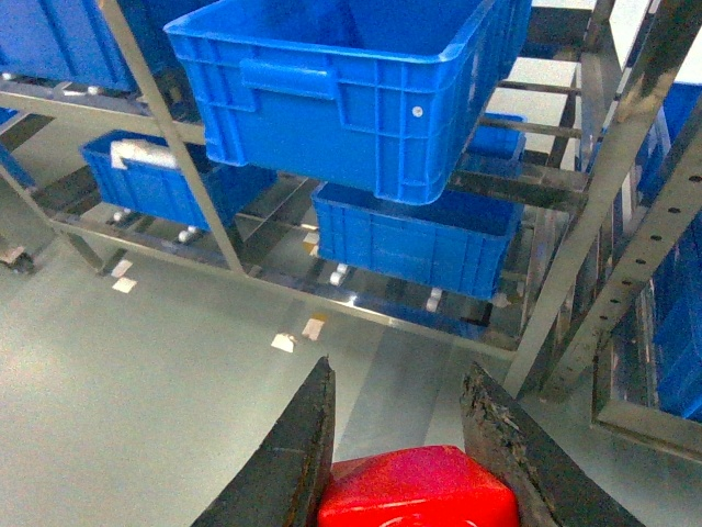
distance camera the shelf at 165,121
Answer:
roughly 71.1cm
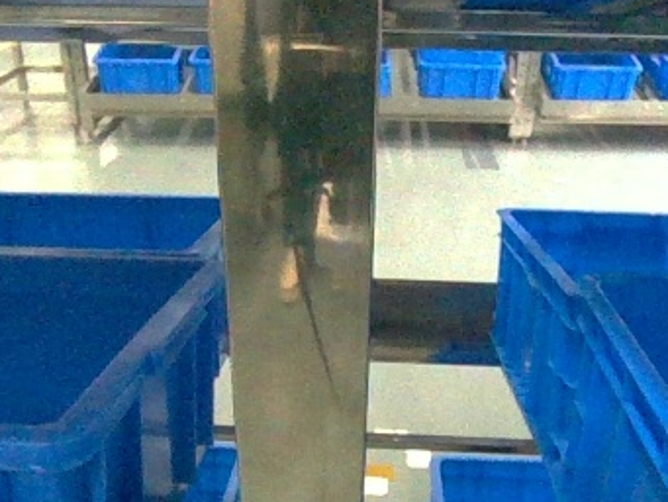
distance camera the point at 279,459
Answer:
roughly 22.1cm
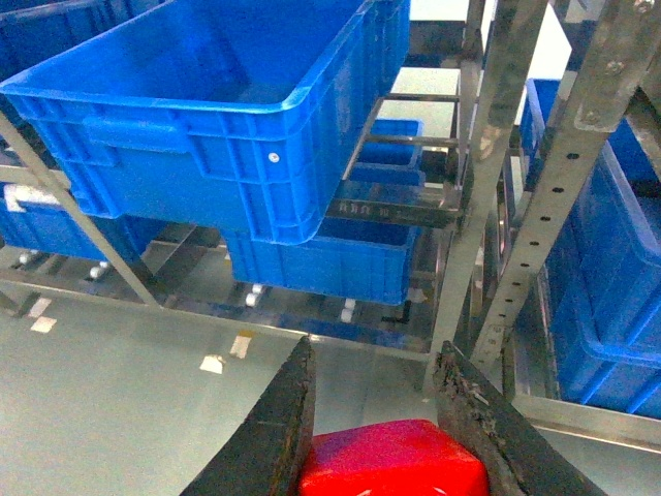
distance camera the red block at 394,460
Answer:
roughly 7.2cm
